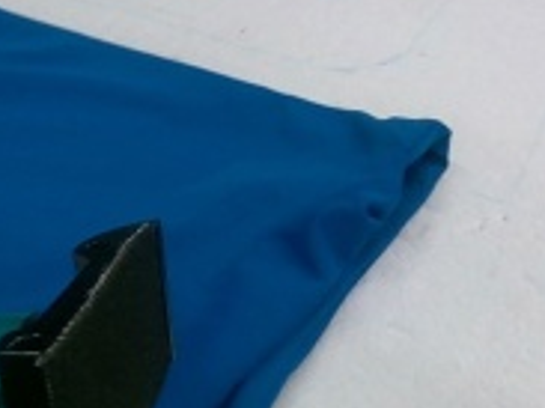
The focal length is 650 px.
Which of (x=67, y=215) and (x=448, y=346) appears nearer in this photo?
(x=448, y=346)

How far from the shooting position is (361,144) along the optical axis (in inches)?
9.37

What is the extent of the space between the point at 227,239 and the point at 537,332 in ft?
0.322

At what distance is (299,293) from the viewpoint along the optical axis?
190mm

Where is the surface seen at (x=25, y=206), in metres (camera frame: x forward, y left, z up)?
(0.223, 0.081, -0.001)

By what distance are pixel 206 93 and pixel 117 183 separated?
63 mm

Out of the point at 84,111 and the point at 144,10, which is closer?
the point at 84,111

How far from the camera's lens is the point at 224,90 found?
0.273 metres

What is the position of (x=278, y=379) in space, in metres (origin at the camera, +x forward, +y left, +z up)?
(0.170, -0.002, -0.047)

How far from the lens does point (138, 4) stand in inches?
13.53

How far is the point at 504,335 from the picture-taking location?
181 millimetres

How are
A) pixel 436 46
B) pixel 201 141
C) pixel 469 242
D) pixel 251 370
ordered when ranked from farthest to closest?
1. pixel 436 46
2. pixel 201 141
3. pixel 469 242
4. pixel 251 370

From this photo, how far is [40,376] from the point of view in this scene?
0.227 ft

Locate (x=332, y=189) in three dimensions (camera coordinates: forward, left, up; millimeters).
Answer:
(220, -21, 5)

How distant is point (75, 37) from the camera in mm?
311

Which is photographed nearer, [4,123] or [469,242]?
[469,242]

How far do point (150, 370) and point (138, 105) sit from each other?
0.605ft

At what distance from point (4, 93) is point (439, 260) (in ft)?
0.613

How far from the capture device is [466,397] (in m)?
0.166

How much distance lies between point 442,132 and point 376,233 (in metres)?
0.054

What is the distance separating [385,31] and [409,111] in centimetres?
7.2

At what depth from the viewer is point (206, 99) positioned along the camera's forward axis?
0.883 ft

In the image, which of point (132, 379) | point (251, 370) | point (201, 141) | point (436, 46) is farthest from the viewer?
point (436, 46)
